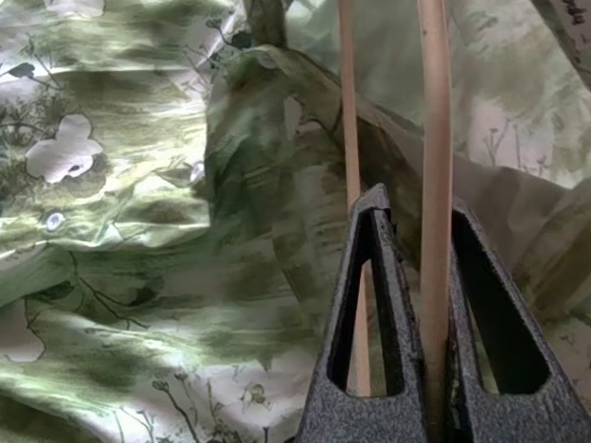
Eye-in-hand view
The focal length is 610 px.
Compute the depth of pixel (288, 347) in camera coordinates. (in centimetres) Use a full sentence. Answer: The distance from the camera to pixel (288, 347) is 33.4cm.
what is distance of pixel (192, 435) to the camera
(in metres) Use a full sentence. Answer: The range from the camera to pixel (192, 435) is 0.314m.
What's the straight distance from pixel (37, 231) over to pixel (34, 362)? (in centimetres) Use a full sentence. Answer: The vector from pixel (37, 231) to pixel (34, 362) has a length of 8.7cm.
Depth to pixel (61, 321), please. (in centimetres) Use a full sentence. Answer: In this image, the depth of pixel (61, 321) is roughly 36.0cm.
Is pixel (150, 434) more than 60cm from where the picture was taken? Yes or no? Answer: No.
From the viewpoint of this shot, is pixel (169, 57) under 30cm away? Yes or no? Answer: No.
